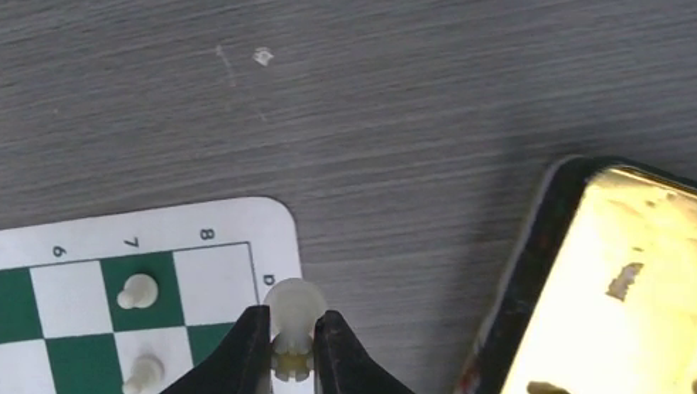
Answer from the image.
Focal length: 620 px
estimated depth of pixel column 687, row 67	26.1 centimeters.
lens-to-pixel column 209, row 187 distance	27.7 centimeters.
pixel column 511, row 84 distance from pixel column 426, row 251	7.9 centimeters.
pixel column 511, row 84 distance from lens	26.5 centimeters.
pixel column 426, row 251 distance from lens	27.4 centimeters.
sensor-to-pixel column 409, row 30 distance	26.6 centimeters.
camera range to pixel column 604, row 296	26.8 centimeters.
